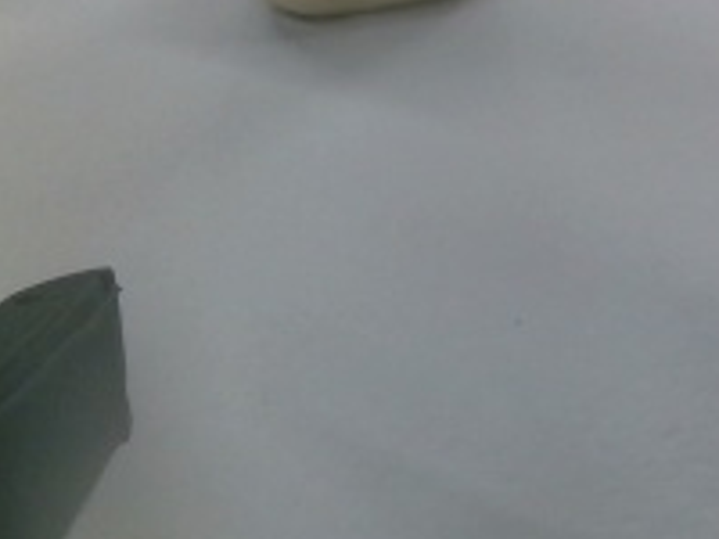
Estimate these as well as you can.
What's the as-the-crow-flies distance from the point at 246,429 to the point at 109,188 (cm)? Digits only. 9.2
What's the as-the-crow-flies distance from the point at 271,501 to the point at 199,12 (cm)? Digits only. 18.8
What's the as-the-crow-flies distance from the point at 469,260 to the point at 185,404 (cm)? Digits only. 7.1
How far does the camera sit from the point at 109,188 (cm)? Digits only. 22.0
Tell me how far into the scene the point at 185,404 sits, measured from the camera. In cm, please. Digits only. 17.0
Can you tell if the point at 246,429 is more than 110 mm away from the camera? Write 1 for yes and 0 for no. 1
